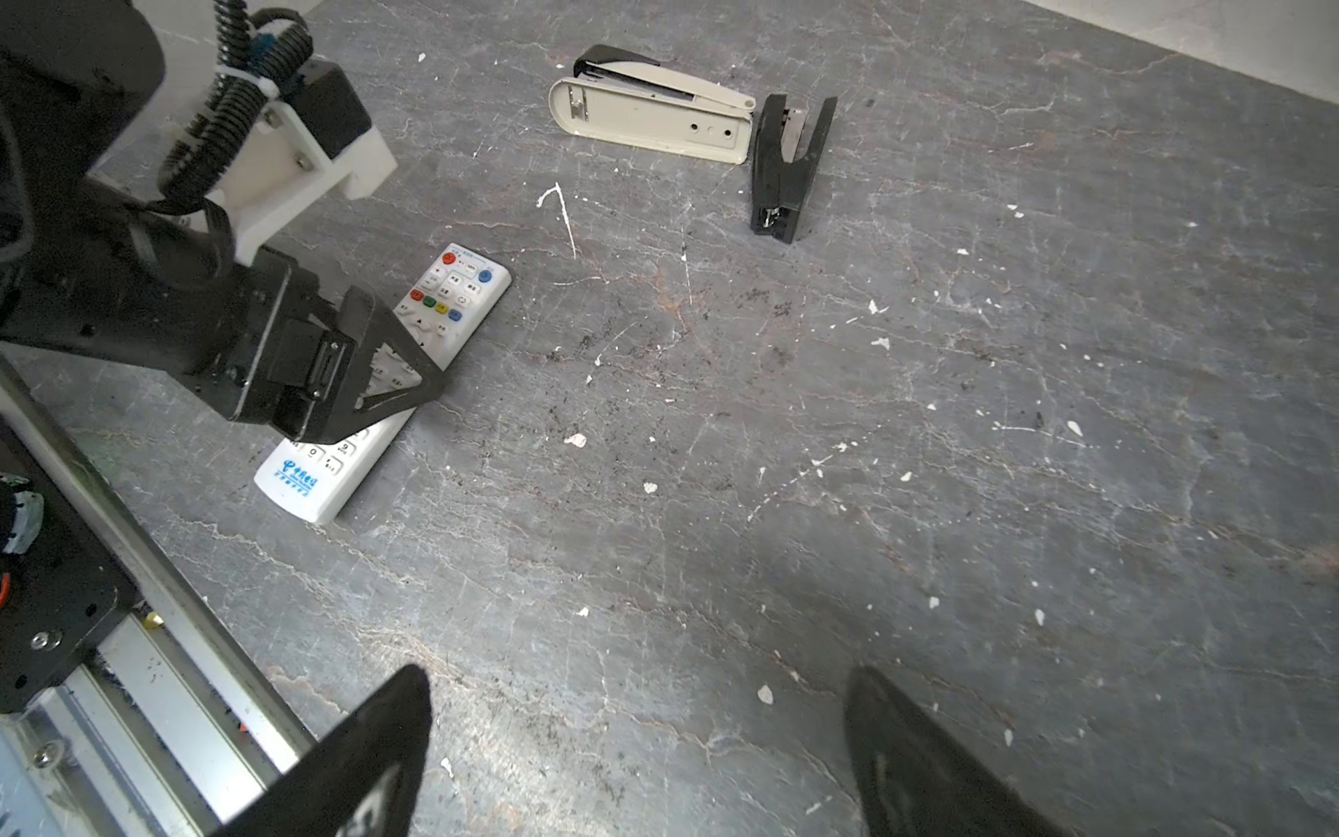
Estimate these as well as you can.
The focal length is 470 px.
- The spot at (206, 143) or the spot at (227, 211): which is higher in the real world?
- the spot at (206, 143)
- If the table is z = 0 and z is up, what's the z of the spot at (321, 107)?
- 133 millimetres
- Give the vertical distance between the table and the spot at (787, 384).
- 0 millimetres
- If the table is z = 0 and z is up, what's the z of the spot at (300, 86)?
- 142 millimetres
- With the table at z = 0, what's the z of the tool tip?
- 159 millimetres
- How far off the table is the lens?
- 265 millimetres
